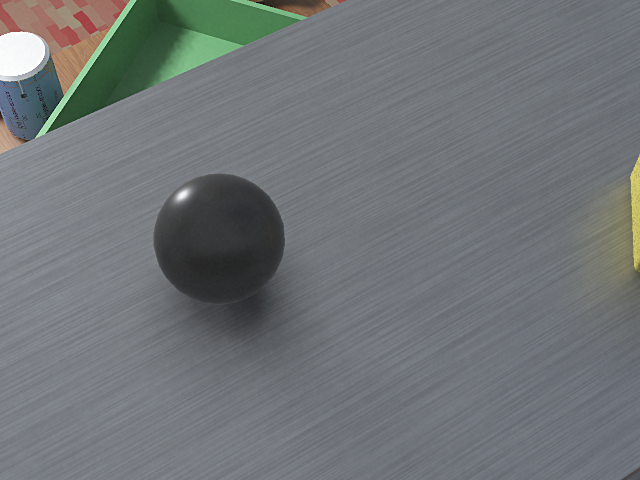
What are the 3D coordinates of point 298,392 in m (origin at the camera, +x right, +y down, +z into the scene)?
(-0.009, 0.065, 0.434)

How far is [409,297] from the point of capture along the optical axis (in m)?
0.460

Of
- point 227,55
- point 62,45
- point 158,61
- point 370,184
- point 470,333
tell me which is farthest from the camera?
point 62,45

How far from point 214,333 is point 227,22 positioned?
86.2 cm

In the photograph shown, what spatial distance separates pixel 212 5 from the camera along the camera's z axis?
123.7cm

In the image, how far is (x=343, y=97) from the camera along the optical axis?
1.720ft

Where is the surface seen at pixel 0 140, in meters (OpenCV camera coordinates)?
(-0.374, -0.117, 1.196)

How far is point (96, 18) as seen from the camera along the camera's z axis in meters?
2.187

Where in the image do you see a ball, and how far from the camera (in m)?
(219, 238), 0.415 m

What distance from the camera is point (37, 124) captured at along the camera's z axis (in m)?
1.170

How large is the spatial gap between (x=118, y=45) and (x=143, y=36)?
6.6 centimetres

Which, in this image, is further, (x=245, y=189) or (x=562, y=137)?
(x=562, y=137)

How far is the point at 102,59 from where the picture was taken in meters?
1.181

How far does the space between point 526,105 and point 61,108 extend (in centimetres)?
72.3

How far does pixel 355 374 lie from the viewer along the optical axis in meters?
0.439

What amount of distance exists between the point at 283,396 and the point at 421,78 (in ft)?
0.631

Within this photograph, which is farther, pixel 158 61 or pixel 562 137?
pixel 158 61

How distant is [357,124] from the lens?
1.688 ft
